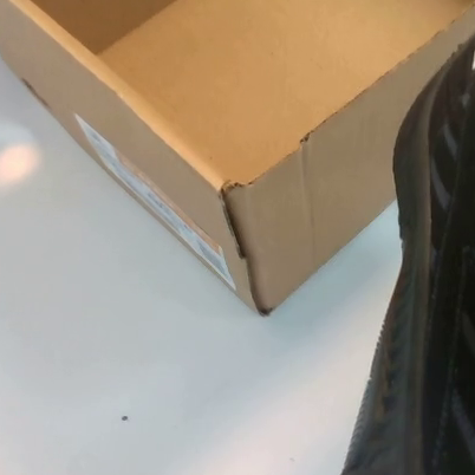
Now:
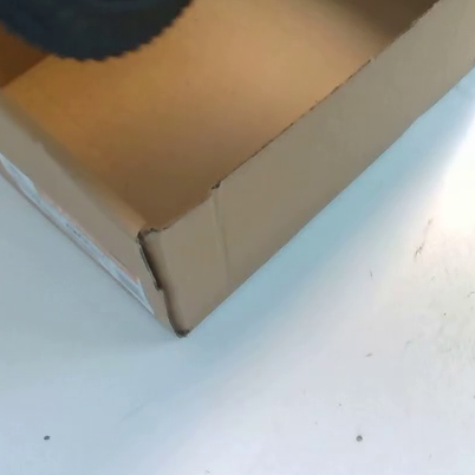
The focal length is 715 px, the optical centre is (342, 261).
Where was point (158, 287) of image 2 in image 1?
[242, 255]
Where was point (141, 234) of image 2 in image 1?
[224, 189]
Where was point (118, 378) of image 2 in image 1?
[198, 358]
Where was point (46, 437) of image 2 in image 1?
[124, 418]
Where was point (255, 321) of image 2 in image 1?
[342, 302]
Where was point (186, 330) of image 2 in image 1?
[268, 308]
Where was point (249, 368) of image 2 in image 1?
[335, 351]
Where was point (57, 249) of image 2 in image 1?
[139, 224]
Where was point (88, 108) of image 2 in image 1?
[172, 81]
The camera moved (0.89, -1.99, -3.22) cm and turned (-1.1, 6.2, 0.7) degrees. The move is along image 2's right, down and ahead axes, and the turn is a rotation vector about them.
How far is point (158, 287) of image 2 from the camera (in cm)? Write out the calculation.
Match in image 1: (242, 255)
Lens distortion: small
With the camera's turn undone = (242, 255) rotated by (1.1, -6.2, -0.7) degrees = (161, 243)
Shift in y = 243 − 287 = -44 px
Pixels from centre = 243 − 261 = -18 px
Depth = (focal length × move down − pixels from centre × move ahead) ÷ shift = (715 × (-1.99) − (-18) × (-3.22)) ÷ (-44) = (-1422.85 − 57.96) ÷ (-44) = -1480.81 ÷ (-44) = 33.7 cm
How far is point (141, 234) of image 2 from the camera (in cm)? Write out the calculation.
Match in image 1: (224, 189)
Lens distortion: small
With the camera's turn undone = (224, 189) rotated by (1.1, -6.2, -0.7) degrees = (141, 175)
Shift in y = 175 − 234 = -59 px
Pixels from centre = 175 − 261 = -86 px
Depth = (focal length × move down − pixels from centre × move ahead) ÷ shift = (715 × (-1.99) − (-86) × (-3.22)) ÷ (-59) = (-1422.85 − 276.92) ÷ (-59) = -1699.77 ÷ (-59) = 28.8 cm
